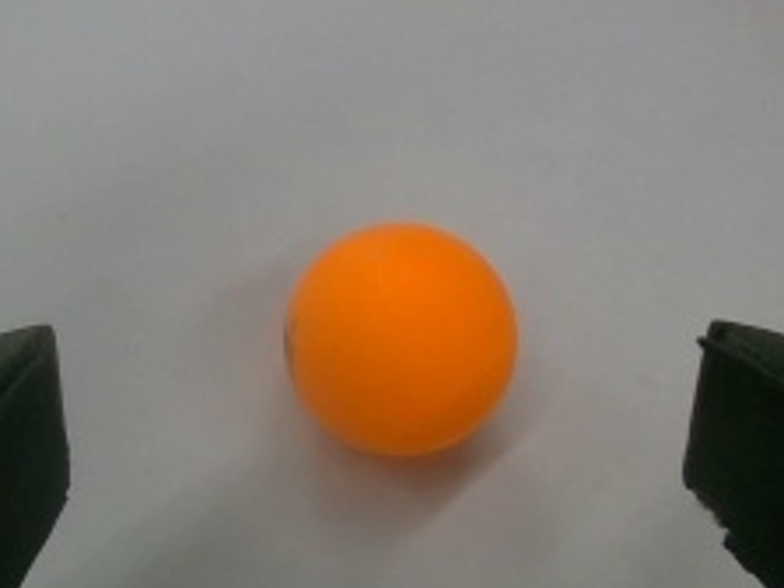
Input: For a 20 mm opening, is the orange ball narrow enough?
Output: nope
Input: What's the camera's distance to the orange ball in millimetres? Number only.
Output: 118
